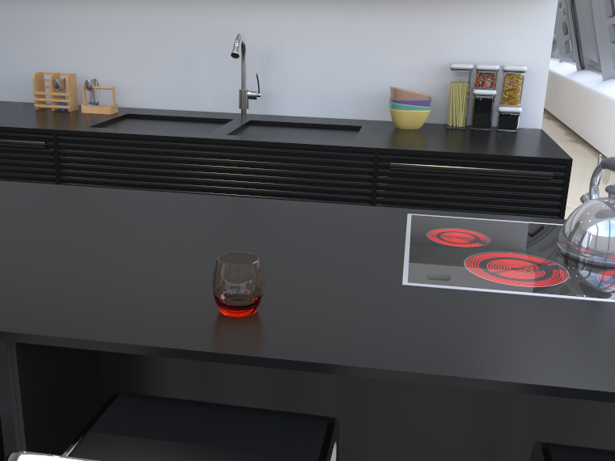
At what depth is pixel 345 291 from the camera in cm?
145

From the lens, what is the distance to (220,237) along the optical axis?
1.77 m

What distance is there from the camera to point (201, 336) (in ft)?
4.05

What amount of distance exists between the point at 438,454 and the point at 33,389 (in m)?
0.84

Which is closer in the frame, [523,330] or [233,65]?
[523,330]

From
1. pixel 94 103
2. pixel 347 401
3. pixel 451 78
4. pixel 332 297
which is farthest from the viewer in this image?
pixel 94 103

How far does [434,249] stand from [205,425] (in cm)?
78

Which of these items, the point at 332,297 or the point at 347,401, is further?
the point at 347,401

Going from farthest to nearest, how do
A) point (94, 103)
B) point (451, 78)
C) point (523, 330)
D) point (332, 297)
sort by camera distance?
point (94, 103), point (451, 78), point (332, 297), point (523, 330)

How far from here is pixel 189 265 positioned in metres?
1.57

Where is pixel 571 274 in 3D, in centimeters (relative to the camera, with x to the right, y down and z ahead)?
(58, 10, 159)

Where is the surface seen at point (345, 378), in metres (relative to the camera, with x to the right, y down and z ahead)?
(0.08, 0.31, 1.52)

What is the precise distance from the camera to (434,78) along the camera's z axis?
3689 mm

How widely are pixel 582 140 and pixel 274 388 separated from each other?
8.02 m

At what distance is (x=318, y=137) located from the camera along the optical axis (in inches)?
130

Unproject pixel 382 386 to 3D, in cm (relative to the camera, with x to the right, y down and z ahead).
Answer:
(16, 33, 151)

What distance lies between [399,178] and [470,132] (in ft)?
2.16

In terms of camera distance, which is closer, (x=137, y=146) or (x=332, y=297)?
(x=332, y=297)

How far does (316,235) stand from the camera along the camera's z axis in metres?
1.81

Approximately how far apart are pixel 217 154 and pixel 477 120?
1.32 meters

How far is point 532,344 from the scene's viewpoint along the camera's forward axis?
4.09 feet

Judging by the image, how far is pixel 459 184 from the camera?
9.90ft

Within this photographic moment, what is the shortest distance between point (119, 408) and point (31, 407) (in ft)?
0.67
